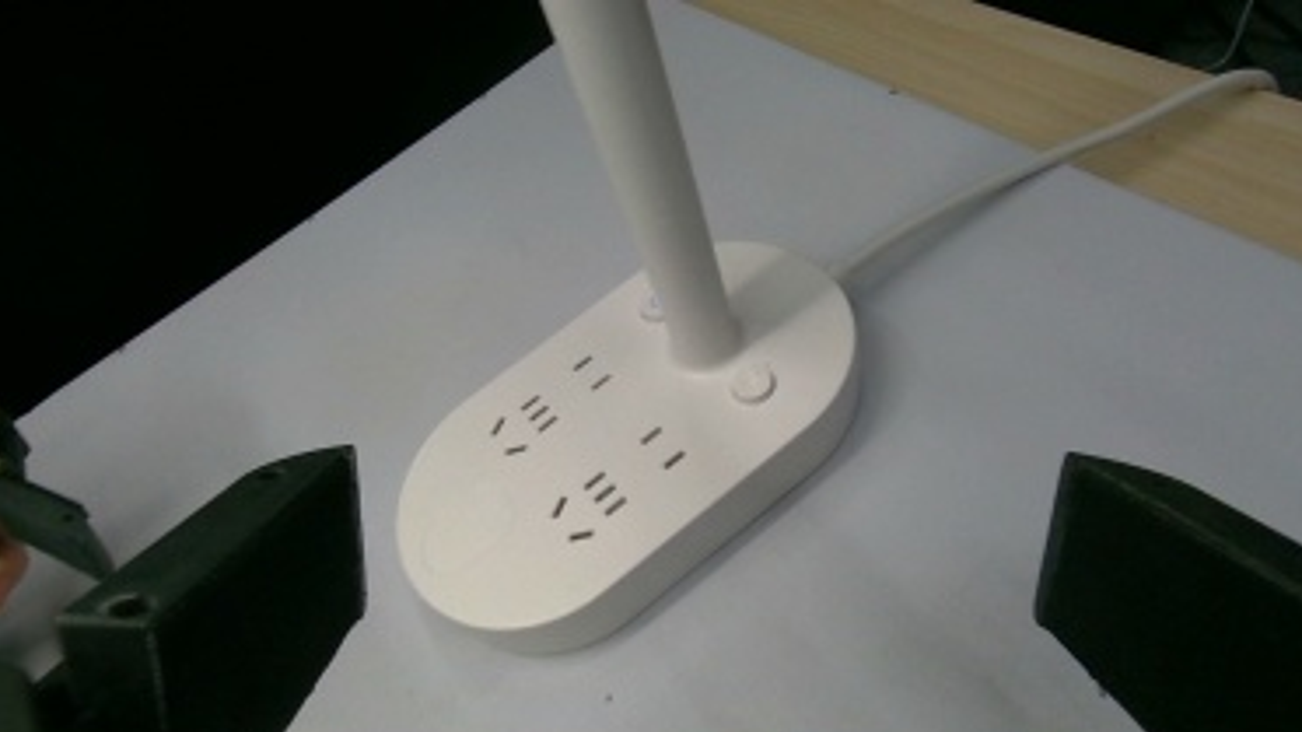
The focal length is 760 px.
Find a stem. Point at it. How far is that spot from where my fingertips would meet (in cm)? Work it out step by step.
Where the fingertips would meet: pixel (681, 478), depth ≈ 11.2 cm
Stem: pixel (635, 166), depth ≈ 19.3 cm
Ahead = object depth - fingertip depth = 19.3 - 11.2 = 8.1 cm
Right of the fingertips ≈ -0.5 cm
Down from the fingertips ≈ -7.3 cm
Distance = √(ahead² + right² + down²) = √(8.1² + (-0.5)² + (-7.3)²) = 10.9 cm
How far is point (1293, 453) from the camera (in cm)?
22.0
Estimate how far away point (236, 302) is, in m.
0.419
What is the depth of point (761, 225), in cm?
33.6
